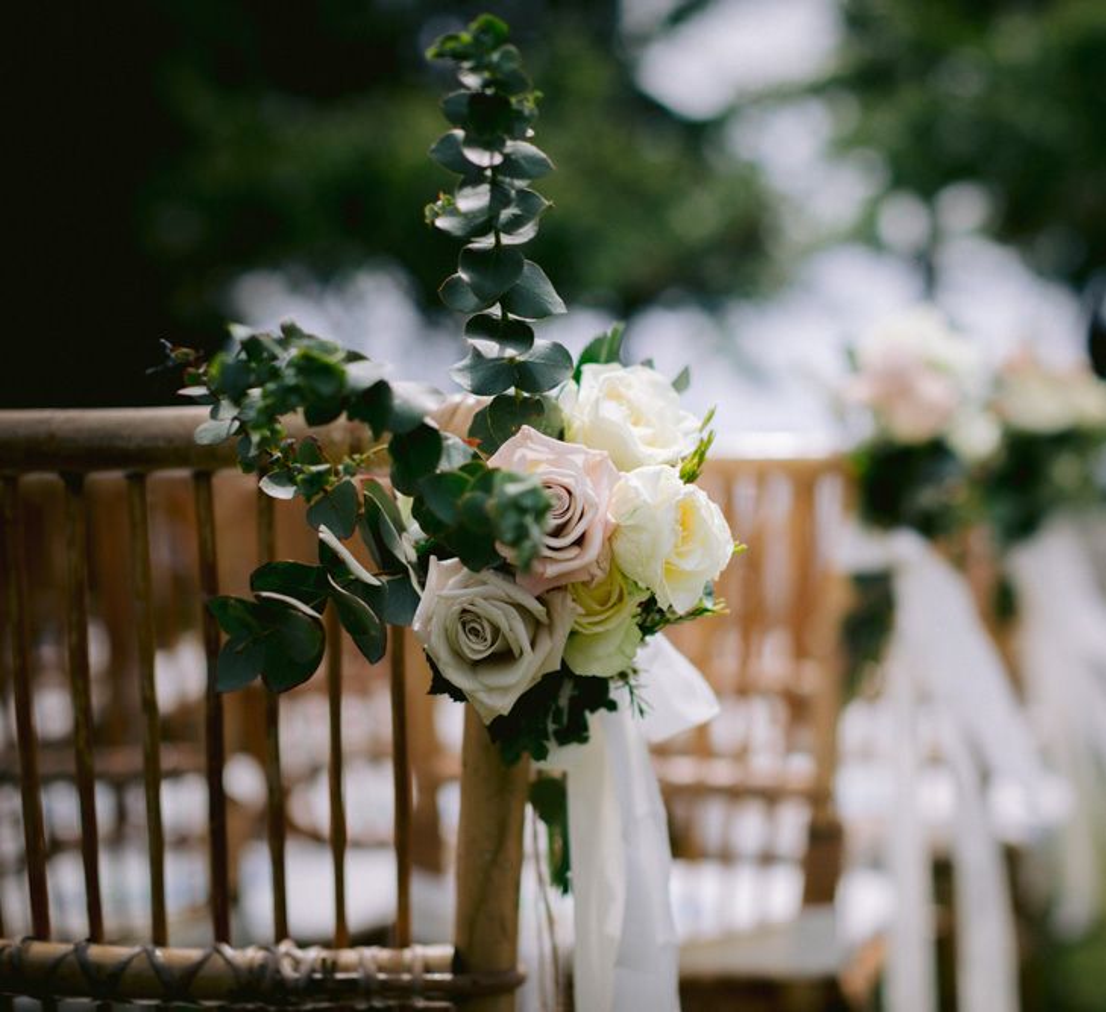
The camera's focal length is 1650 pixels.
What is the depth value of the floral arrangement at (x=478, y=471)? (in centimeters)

It's 77.8 cm away.

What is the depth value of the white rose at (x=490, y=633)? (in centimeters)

It's 79.9 cm away.

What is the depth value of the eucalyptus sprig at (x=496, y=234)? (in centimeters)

It's 81.6 cm away.

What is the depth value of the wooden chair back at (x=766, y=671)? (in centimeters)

It's 177.4 cm away.

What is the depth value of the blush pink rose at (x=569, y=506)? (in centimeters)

It's 79.2 cm away.

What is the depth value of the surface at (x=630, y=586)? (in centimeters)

It's 82.5 cm away.

